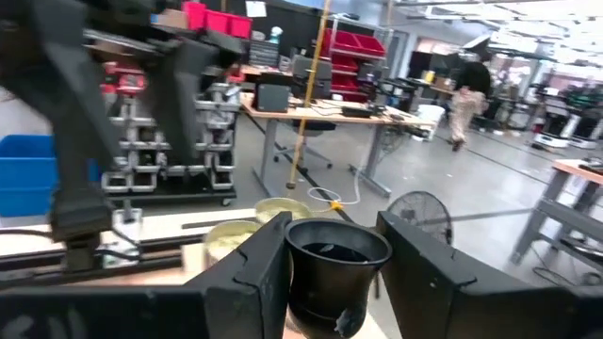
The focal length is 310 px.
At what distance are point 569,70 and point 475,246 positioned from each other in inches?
174.37

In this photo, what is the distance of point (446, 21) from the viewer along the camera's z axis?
209.03 inches

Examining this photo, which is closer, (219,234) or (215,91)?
(219,234)

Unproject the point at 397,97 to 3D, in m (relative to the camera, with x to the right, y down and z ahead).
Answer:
(1.600, -1.265, 5.203)

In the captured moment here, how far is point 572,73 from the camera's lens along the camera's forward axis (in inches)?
192.57

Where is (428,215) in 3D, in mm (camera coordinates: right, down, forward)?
(762, 271, 1855)

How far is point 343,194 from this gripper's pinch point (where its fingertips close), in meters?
2.89

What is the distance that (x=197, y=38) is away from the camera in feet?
0.70

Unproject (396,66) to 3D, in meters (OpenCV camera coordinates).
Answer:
(1.700, -1.931, 5.575)

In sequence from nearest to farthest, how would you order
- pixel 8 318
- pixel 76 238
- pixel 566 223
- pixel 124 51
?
1. pixel 8 318
2. pixel 124 51
3. pixel 76 238
4. pixel 566 223

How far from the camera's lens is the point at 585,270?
235.6 centimetres

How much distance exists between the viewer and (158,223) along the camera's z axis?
27.12 inches

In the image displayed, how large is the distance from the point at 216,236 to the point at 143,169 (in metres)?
2.02

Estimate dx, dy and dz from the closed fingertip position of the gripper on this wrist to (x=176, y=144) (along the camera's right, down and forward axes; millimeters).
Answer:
(-90, -35, 80)

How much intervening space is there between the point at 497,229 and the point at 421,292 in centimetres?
331.3

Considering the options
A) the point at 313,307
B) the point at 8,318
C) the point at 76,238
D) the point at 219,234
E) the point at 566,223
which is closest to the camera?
the point at 8,318

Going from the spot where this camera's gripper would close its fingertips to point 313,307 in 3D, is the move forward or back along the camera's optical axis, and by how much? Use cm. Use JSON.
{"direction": "back", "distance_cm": 2.2}

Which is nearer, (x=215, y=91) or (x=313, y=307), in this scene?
(x=313, y=307)

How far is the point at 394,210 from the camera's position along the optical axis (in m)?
1.81

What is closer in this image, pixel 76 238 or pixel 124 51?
pixel 124 51

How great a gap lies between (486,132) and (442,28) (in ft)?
7.29

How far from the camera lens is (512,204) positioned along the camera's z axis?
11.091 ft

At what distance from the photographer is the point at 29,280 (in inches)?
19.18

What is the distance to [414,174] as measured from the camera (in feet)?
12.31

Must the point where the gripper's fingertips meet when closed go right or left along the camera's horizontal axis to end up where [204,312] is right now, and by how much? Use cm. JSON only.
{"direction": "left", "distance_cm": 2.2}

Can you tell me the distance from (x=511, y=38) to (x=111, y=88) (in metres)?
6.03

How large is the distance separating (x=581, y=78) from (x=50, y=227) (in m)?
6.73
